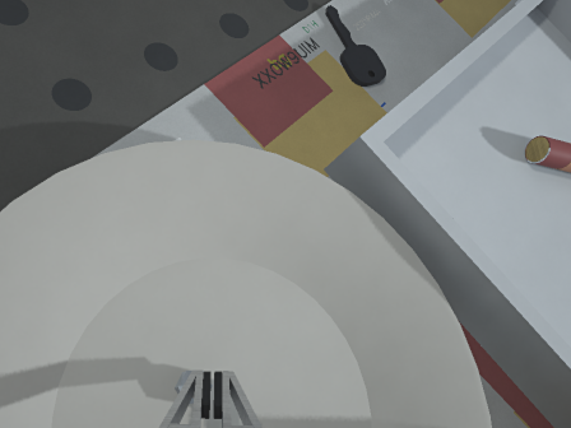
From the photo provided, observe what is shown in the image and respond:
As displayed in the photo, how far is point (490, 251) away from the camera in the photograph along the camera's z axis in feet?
0.759

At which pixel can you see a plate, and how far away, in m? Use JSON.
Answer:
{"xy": [111, 343], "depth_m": 0.142}

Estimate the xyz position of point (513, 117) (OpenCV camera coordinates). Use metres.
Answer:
(0.121, -0.052, 0.279)

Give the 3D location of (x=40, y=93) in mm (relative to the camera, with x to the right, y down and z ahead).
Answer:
(-92, -45, 167)

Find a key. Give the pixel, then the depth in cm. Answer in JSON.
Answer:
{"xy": [356, 56], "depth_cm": 24.4}

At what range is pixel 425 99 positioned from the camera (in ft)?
0.701

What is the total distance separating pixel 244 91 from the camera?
0.209 meters

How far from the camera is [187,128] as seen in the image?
7.45 inches

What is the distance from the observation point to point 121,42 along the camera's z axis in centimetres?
19.2

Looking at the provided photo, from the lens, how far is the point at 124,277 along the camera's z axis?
15.0cm

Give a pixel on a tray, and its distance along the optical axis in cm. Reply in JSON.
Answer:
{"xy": [547, 214], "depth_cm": 25.9}

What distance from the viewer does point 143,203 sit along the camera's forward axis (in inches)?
6.13

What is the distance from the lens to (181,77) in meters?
0.198
